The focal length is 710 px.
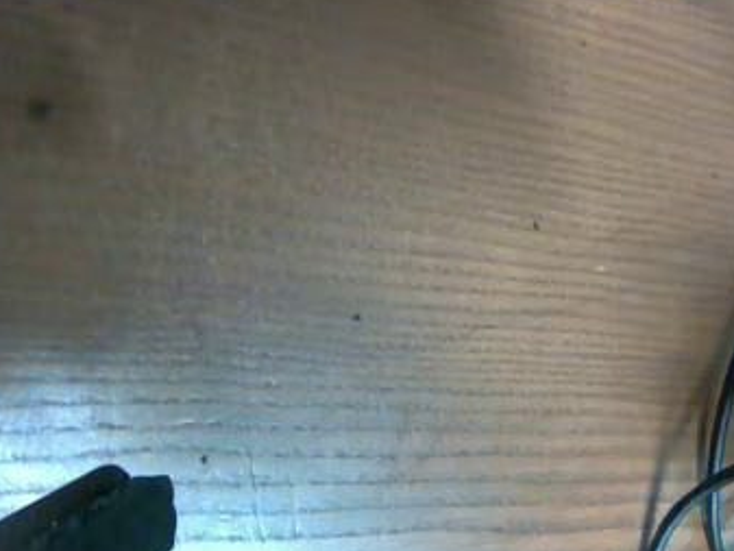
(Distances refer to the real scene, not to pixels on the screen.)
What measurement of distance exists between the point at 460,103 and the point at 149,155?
7.6 cm

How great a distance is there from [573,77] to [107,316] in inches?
5.21

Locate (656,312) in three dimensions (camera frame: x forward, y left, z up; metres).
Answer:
(0.212, -0.091, -0.012)

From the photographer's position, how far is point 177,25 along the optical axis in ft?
0.523

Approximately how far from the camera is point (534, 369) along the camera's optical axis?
7.92 inches

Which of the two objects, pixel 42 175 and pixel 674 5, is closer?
pixel 42 175

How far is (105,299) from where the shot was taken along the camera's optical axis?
16.4 centimetres

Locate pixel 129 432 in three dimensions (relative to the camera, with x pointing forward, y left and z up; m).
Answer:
(0.170, 0.052, -0.035)

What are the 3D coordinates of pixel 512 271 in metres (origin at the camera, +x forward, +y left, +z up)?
(0.194, -0.041, 0.001)

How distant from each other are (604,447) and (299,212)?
0.120m

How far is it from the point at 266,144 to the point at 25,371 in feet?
0.229

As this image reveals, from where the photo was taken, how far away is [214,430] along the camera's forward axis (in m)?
0.176

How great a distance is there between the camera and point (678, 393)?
0.722 ft

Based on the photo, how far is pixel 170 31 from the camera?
6.27 inches

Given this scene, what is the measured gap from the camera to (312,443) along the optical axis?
18.4 cm

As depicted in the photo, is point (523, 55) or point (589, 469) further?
point (589, 469)

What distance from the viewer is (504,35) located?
182mm

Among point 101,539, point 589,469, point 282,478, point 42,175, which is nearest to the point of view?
point 101,539

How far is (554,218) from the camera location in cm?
19.5

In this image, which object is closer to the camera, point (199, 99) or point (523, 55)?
point (199, 99)

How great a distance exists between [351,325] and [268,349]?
2.1 cm

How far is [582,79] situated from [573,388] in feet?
0.298

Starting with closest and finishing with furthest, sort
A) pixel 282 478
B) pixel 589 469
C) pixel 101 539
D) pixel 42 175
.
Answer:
pixel 101 539 → pixel 42 175 → pixel 282 478 → pixel 589 469
